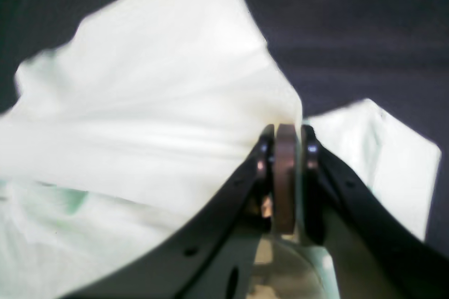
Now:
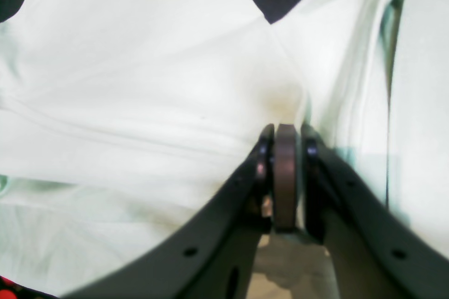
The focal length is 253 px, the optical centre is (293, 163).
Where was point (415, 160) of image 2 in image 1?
hidden
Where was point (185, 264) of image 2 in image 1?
on the gripper
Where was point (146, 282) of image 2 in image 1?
on the gripper
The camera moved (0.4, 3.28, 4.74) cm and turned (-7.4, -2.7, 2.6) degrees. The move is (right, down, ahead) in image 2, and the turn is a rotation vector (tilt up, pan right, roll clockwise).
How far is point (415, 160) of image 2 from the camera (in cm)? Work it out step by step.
Match in image 1: hidden, so can't triangulate
Estimated depth ~ 11.9 cm
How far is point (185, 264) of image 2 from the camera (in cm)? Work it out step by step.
Match in image 1: it moves with the camera, so can't triangulate
Estimated depth ~ 5.5 cm
